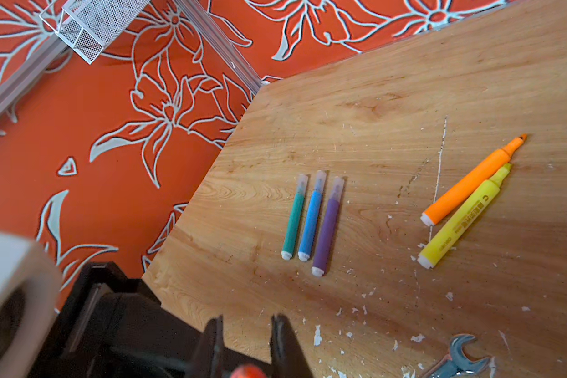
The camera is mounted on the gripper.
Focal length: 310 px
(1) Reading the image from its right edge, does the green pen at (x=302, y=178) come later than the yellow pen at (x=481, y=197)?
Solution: yes
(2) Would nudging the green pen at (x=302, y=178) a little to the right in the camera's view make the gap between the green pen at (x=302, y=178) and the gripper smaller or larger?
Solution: larger
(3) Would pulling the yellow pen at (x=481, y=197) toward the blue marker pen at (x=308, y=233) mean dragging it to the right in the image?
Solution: no
